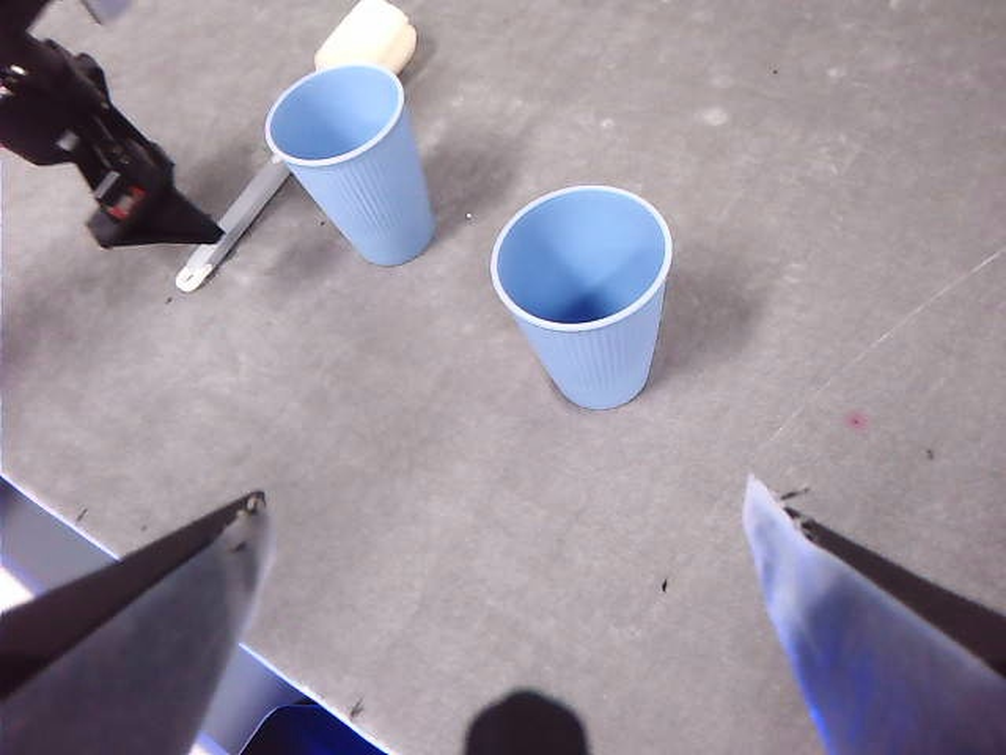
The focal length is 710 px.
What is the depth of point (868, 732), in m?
0.080
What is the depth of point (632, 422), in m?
0.395
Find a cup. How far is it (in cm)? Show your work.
Position in the image: (582, 260)
Opposite edges: (557, 386), (595, 185)
Apparent span = √((595 − 557)² + (386 − 185)²) = 205 px
Real span ≈ 10.6 cm
Depth = focal length × real span ÷ apparent span = 710 × 10.6 ÷ 205 = 36.7 cm
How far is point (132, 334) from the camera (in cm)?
49.9
